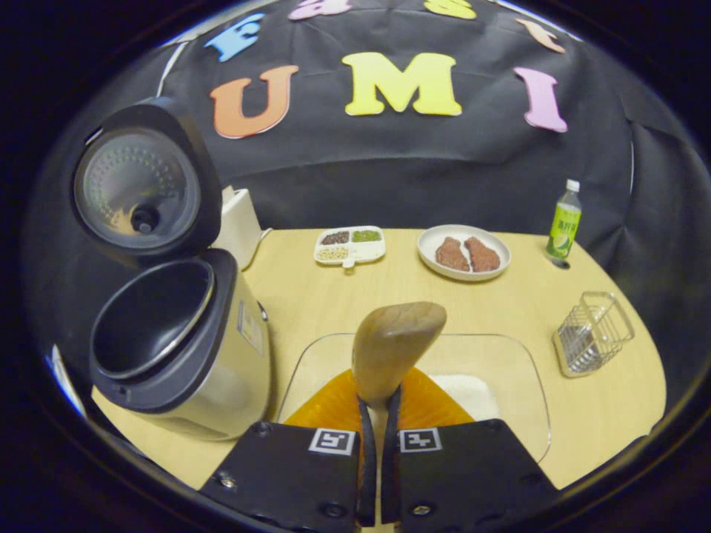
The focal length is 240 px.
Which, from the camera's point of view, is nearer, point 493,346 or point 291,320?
point 493,346

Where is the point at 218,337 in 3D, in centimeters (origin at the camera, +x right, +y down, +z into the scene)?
(-12.5, 7.0, 17.9)

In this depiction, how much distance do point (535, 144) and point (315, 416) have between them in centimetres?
90.2

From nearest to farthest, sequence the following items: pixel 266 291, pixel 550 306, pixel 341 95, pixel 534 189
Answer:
pixel 550 306
pixel 266 291
pixel 341 95
pixel 534 189

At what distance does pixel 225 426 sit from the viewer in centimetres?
15.0

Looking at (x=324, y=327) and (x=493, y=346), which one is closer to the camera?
(x=493, y=346)

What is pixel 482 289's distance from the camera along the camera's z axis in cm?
38.4

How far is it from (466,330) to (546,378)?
0.509 feet

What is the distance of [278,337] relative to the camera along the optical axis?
0.351m

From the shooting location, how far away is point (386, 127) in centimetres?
58.8

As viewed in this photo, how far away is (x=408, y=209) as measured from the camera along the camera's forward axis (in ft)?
2.385

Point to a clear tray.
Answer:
(529, 385)

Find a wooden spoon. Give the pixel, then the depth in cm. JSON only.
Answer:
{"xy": [393, 344], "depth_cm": 8.1}

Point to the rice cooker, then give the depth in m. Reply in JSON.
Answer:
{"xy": [196, 370], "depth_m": 0.142}

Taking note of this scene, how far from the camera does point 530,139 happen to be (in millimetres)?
500

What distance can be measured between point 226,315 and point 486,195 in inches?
30.58

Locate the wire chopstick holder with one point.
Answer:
(592, 333)

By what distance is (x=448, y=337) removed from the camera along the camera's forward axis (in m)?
0.310

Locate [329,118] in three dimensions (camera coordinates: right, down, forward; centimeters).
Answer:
(-8.6, -49.4, 56.8)

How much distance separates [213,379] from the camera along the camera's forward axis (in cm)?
15.3

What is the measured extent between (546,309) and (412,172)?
56.4 cm

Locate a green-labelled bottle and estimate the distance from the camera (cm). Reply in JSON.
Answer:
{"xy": [564, 222], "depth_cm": 36.2}
